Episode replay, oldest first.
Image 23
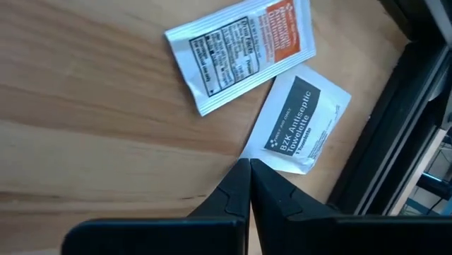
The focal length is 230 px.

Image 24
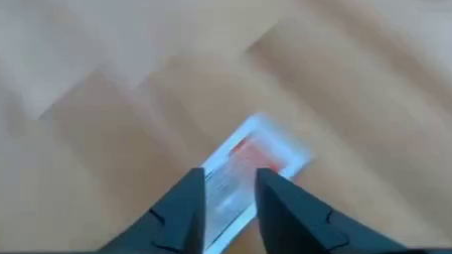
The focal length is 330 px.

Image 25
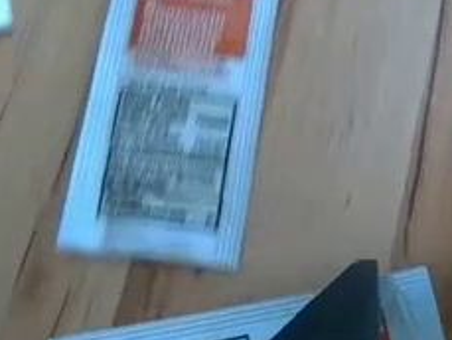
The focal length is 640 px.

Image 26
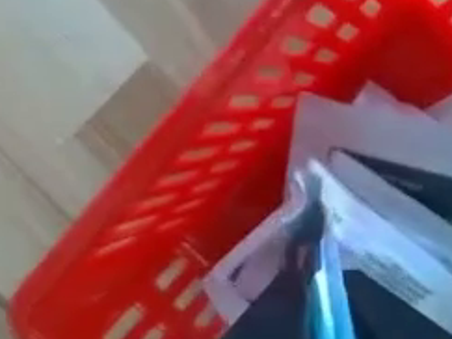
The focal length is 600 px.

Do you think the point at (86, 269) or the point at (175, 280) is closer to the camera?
point at (86, 269)
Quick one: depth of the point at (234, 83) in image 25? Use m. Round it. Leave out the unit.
0.12
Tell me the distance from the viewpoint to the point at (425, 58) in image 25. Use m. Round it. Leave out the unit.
0.12
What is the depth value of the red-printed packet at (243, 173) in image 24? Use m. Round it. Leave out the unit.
0.15
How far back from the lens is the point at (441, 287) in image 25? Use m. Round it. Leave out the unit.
0.11
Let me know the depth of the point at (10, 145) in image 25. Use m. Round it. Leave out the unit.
0.13
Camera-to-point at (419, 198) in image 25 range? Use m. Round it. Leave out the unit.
0.11
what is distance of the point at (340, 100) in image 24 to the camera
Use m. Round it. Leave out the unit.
0.16
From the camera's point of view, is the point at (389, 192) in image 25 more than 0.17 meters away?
No
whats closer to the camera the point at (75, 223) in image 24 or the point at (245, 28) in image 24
point at (75, 223) in image 24
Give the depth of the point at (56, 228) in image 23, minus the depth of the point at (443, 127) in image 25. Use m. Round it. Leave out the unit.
-0.03
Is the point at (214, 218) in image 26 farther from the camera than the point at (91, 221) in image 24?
Yes
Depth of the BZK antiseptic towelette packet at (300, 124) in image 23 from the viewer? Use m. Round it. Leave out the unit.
0.12
